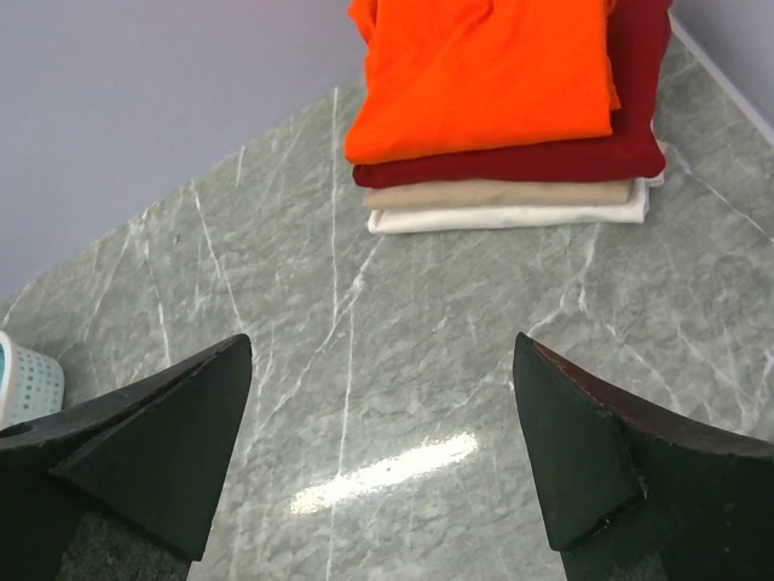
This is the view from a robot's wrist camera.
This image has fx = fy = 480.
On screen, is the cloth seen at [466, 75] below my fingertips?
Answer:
no
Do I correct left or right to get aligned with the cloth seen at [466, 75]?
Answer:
right
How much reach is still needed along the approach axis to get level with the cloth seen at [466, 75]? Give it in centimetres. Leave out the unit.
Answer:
28.4
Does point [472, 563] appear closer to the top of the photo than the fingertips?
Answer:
no
